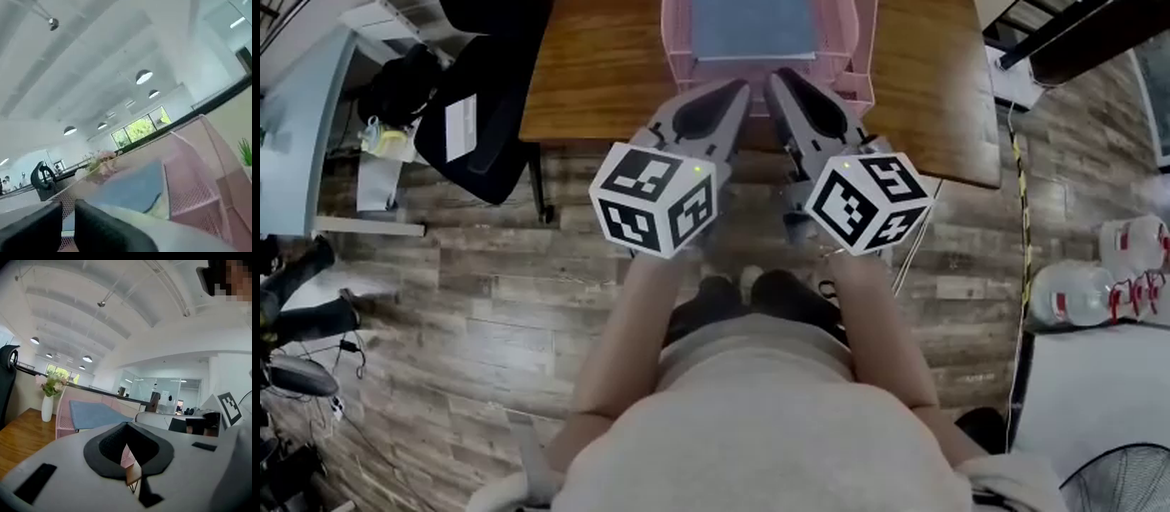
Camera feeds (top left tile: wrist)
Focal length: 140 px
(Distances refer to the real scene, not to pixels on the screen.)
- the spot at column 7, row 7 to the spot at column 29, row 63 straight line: 141 cm
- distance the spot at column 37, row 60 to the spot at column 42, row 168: 310 cm
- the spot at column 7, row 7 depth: 134 cm
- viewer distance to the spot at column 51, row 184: 64 cm
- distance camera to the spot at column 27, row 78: 294 cm
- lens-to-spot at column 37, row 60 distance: 274 cm
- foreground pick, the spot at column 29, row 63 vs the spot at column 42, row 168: The spot at column 42, row 168
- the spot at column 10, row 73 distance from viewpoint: 239 cm
